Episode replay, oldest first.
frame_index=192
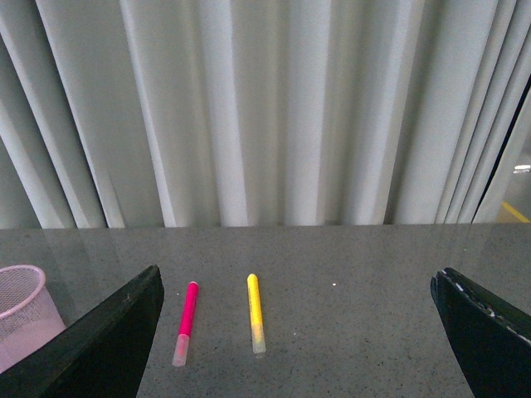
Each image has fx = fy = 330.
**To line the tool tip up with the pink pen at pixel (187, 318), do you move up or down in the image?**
down

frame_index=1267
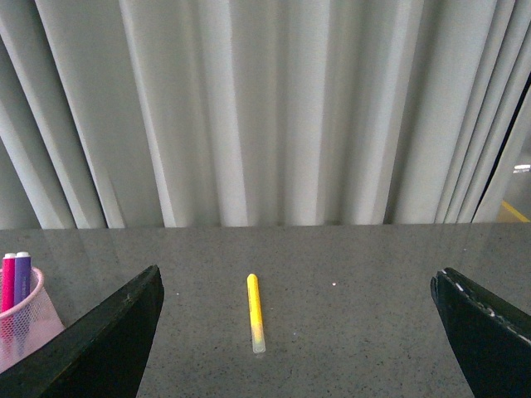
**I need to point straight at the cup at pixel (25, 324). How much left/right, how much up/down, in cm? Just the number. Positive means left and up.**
[27.3, -22.7]

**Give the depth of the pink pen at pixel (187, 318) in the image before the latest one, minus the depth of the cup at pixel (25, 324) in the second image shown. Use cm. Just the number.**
8.2

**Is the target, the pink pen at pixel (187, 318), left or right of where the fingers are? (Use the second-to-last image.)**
left

